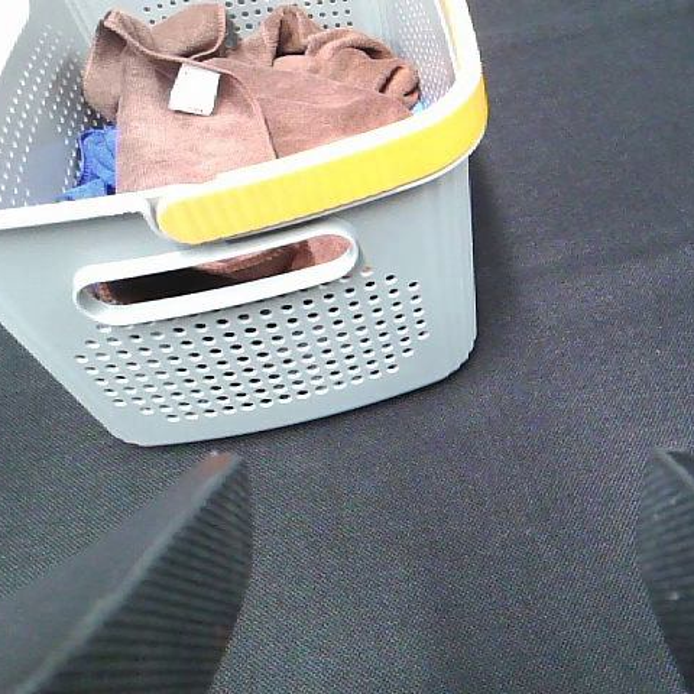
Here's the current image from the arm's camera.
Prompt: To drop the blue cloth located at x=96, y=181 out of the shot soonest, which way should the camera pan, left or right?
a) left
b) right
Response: b

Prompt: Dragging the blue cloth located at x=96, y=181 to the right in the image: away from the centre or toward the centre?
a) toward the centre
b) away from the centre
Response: a

